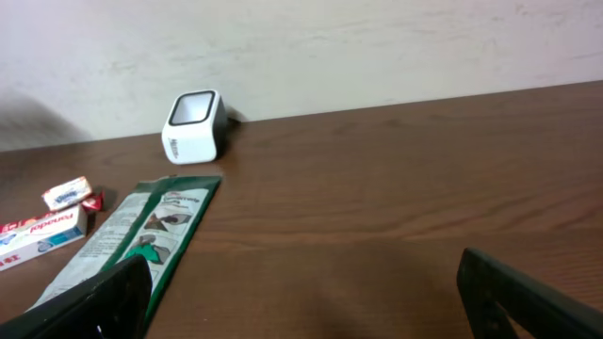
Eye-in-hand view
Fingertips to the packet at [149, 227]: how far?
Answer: 0.321 metres
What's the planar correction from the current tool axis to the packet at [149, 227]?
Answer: left 0.178 metres, down 0.142 metres
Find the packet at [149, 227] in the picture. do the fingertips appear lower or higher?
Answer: lower
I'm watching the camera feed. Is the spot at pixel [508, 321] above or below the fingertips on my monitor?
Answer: below
